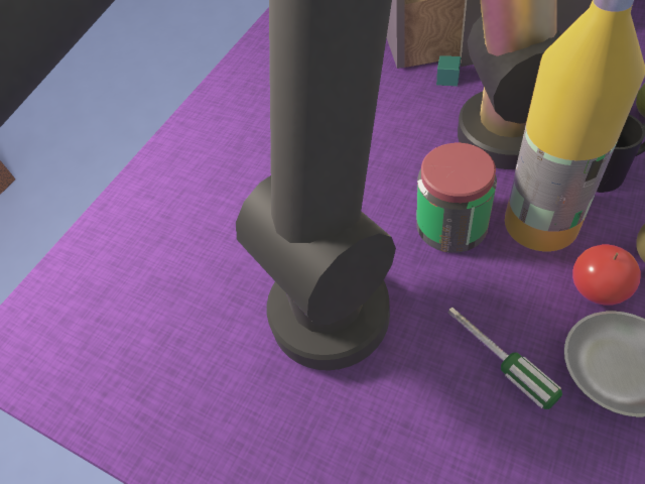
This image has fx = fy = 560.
1. what depth is the screwdriver at pixel (517, 368) at
I need it in inches. Just the number.
22.2
2. How far away does the cube at pixel (448, 71) sit from the point where this was shot (inches)? Just the number.
33.0
3. farther from camera: the jar at pixel (456, 197) than the point at (136, 35)? True or false?
False.
4. distance camera the point at (605, 280)
I need it in inches. Just the number.
22.8
5. Please tell me the depth of the bowl at pixel (610, 360) as seen from the camera. I need it in inches. Just the number.
22.8
6. The point at (601, 338) — depth (inches)? Just the number.
23.3
7. What's the depth to the point at (450, 205) (inches)? Just the number.
24.0
8. Estimate the true distance between the cube at pixel (448, 71) and the screwdriver at pixel (517, 368). I need it in inches. Just the number.
18.6
